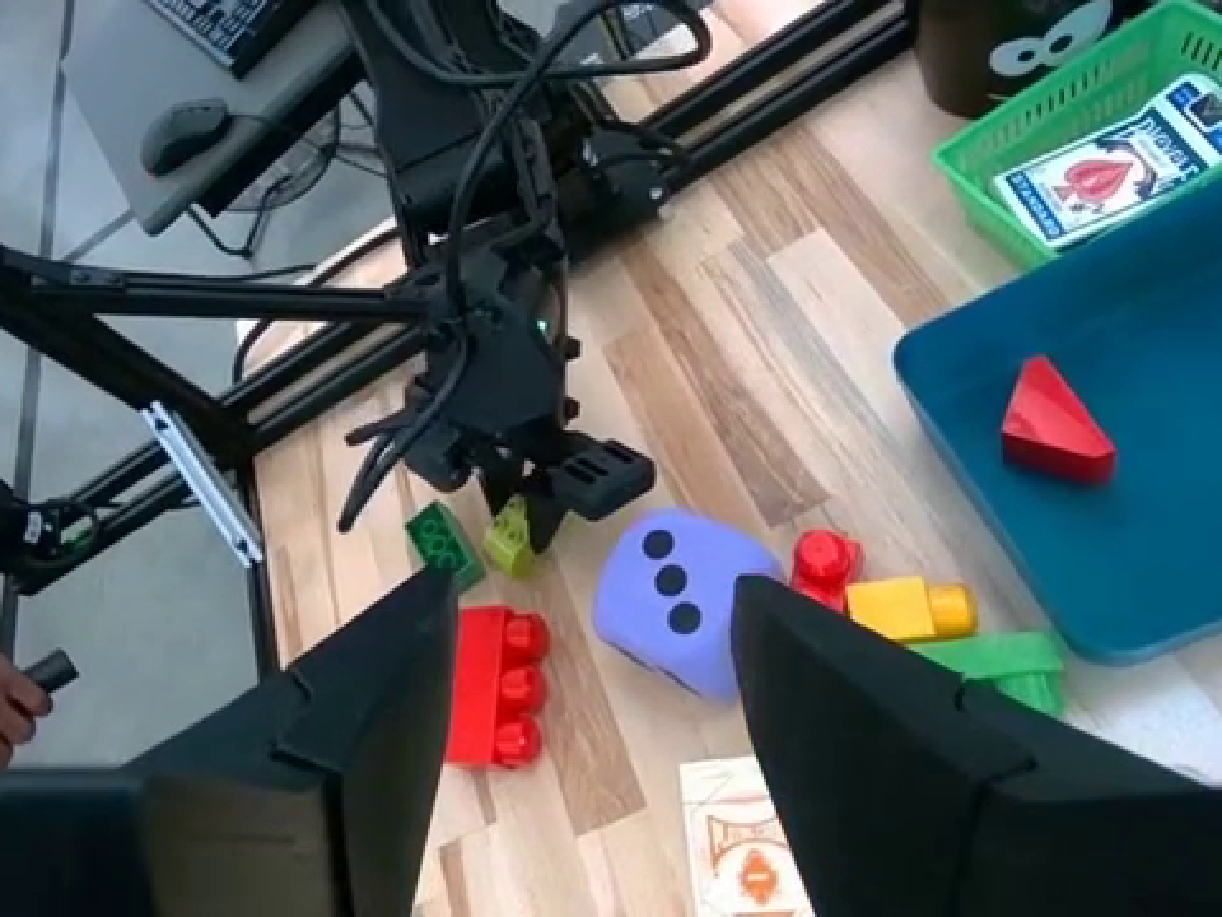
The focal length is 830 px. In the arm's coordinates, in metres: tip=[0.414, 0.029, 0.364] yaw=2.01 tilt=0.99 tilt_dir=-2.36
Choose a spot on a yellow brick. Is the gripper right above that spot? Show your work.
Yellow brick: pixel (910, 610)
Spot straight below the gripper: (897, 863)
Error right in the picture: about 0.033 m
Error up in the picture: about 0.110 m
Picture right, in the arm's axes = (cos(yaw), sin(yaw)) = (cos(2.01), sin(2.01)) = (-0.425, 0.905)
Picture up, in the arm's axes = (-sin(yaw), cos(yaw)) = (-0.905, -0.425)
Move = error right * picture right + error up * picture up = 0.033 * (-0.425, 0.905) + 0.110 * (-0.905, -0.425) = (-0.114, -0.017) m
Goal = tip + move = (0.414, 0.029) + (-0.114, -0.017) = (0.300, 0.012) m
Distance to move = sqrt((-0.114)^2 + (-0.017)^2) = 0.115 m
Lined up (within 0.02 m)? 0.115 >= 0.02, so no
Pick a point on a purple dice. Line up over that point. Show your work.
Purple dice: pixel (678, 561)
Spot straight below the gripper: (897, 863)
Error right in the picture: about -0.068 m
Error up in the picture: about 0.138 m
Picture right, in the arm's axes = (cos(yaw), sin(yaw)) = (cos(2.01), sin(2.01)) = (-0.425, 0.905)
Picture up, in the arm's axes = (-sin(yaw), cos(yaw)) = (-0.905, -0.425)
Move = error right * picture right + error up * picture up = -0.068 * (-0.425, 0.905) + 0.138 * (-0.905, -0.425) = (-0.096, -0.120) m
Goal = tip + move = (0.414, 0.029) + (-0.096, -0.120) = (0.318, -0.091) m
Distance to move = sqrt((-0.096)^2 + (-0.120)^2) = 0.154 m
Lined up already (within 0.02 m)? 0.154 >= 0.02, so no
